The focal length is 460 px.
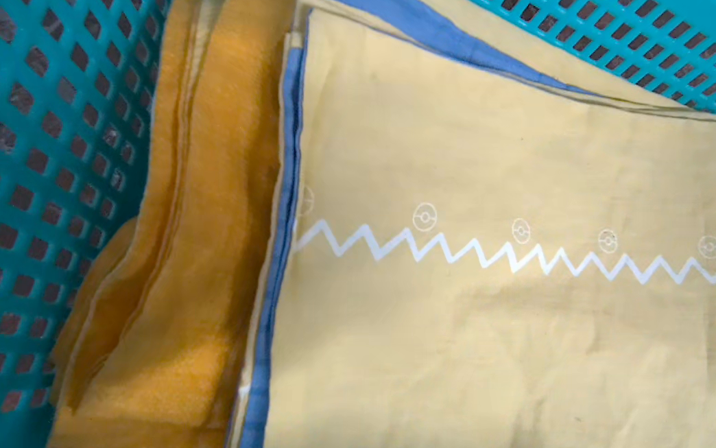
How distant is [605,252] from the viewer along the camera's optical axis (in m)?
0.206

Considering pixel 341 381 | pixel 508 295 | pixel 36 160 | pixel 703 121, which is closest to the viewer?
pixel 36 160

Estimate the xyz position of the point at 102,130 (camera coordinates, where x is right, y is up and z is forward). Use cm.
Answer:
(-8.5, 2.9, 16.8)

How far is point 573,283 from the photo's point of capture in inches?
7.91

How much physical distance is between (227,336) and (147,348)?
0.079 feet

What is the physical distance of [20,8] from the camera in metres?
0.124

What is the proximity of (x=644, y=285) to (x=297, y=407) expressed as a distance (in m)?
0.169

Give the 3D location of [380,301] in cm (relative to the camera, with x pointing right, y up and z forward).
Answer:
(1.0, -2.8, 17.4)

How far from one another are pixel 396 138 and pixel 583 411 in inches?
5.60

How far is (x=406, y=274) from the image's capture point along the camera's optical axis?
17.7 centimetres

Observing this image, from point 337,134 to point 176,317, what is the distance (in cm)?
7.9

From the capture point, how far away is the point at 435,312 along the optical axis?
0.594ft

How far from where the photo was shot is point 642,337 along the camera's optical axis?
0.202 m

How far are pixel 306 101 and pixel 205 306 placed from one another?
7.3cm

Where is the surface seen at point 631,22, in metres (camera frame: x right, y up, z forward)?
(0.124, 0.085, 0.199)

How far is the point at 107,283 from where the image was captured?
154 mm

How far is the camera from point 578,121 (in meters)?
0.208

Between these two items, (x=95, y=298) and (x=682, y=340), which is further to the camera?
(x=682, y=340)

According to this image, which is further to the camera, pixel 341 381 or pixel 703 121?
pixel 703 121

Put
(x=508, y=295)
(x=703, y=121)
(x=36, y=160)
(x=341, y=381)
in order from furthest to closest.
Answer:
(x=703, y=121) > (x=508, y=295) > (x=341, y=381) > (x=36, y=160)

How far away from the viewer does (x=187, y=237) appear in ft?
0.515

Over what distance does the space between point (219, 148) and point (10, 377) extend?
0.089m

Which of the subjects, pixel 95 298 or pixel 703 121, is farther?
pixel 703 121
